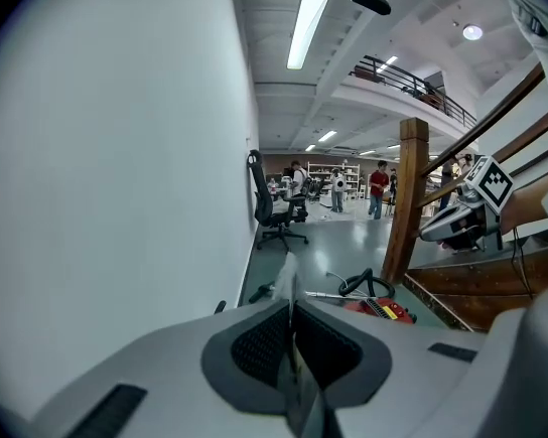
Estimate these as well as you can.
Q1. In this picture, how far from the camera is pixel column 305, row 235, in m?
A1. 2.25

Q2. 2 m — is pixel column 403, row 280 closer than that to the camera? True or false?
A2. true

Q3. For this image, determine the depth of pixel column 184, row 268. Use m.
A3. 0.41

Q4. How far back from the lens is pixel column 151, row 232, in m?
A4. 0.30

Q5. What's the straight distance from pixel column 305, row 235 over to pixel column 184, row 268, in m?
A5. 1.98

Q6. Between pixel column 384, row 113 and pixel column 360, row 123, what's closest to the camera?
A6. pixel column 384, row 113

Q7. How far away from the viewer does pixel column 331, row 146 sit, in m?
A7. 4.38

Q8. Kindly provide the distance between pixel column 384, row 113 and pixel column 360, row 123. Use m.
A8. 1.29

